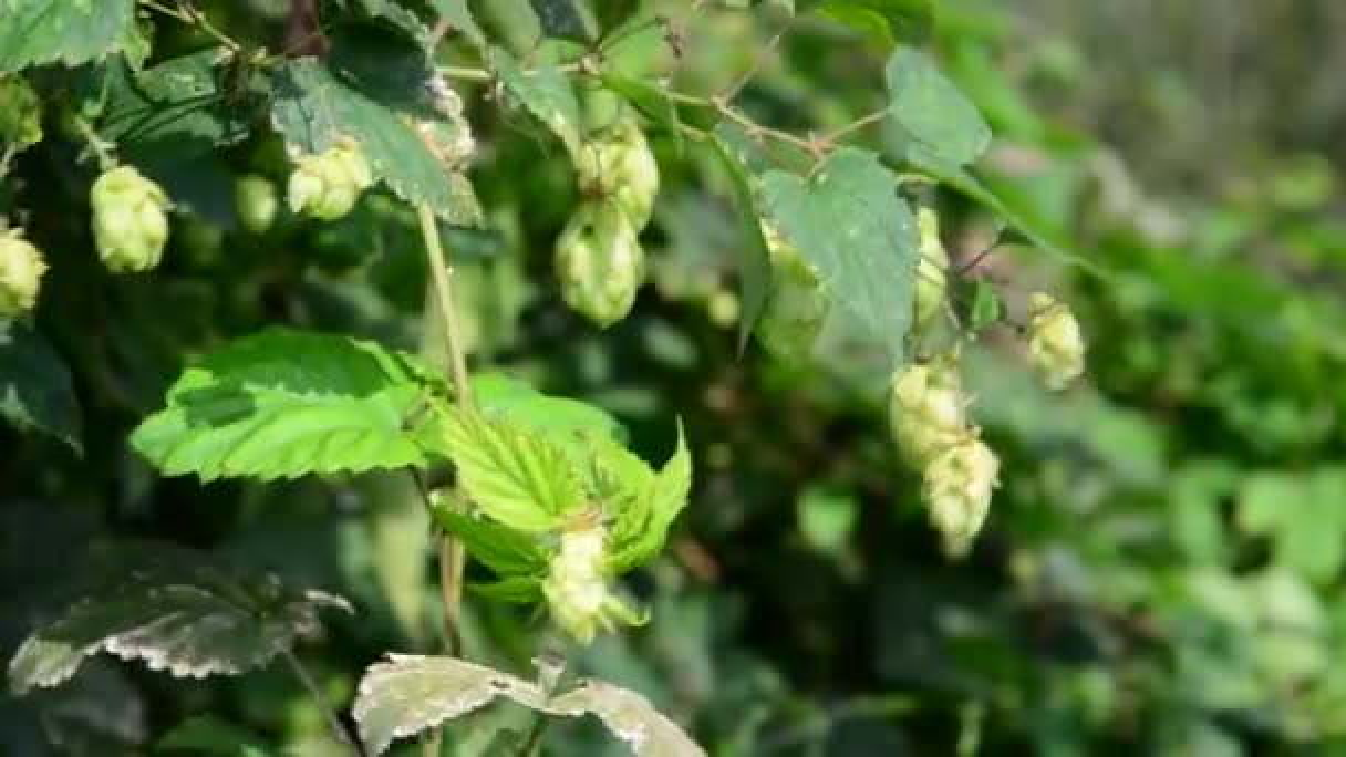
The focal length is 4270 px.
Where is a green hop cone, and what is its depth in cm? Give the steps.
Pixel: (791, 304)
Edges: (769, 224), (795, 364)
Size in the image = √((795 − 769)² + (364 − 224)²) = 142 px
Physical size ≈ 3.3 cm
Depth = focal length × physical size / size in the image = 4270 × 3.3 / 142 = 99.2 cm
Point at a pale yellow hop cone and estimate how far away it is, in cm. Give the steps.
Pixel: (961, 490)
Edges: (950, 554), (975, 430)
Size in the image = √((975 − 950)² + (554 − 430)²) = 126 px
Physical size ≈ 2.9 cm
Depth = focal length × physical size / size in the image = 4270 × 2.9 / 126 = 98.3 cm
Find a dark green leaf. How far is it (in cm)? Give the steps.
Pixel: (288, 410)
Edges: (136, 430), (430, 392)
Size in the image = √((430 − 136)² + (430 − 392)²) = 296 px
Physical size ≈ 6.8 cm
Depth = focal length × physical size / size in the image = 4270 × 6.8 / 296 = 98.1 cm
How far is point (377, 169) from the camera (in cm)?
93.3
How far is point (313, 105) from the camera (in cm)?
93.4
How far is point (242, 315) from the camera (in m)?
1.259
